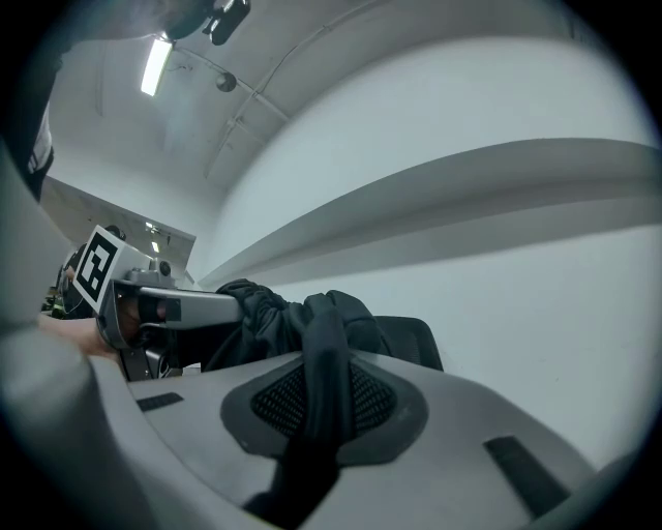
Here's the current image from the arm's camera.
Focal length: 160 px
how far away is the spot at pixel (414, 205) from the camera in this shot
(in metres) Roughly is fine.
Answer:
0.35 m
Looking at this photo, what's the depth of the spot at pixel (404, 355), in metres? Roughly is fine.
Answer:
0.25 m
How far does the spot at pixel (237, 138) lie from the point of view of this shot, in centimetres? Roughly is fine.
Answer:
116 cm
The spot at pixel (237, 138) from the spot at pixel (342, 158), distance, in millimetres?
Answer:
1591 mm
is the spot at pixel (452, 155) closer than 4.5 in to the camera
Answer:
No
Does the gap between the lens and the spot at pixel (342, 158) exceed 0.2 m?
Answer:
Yes
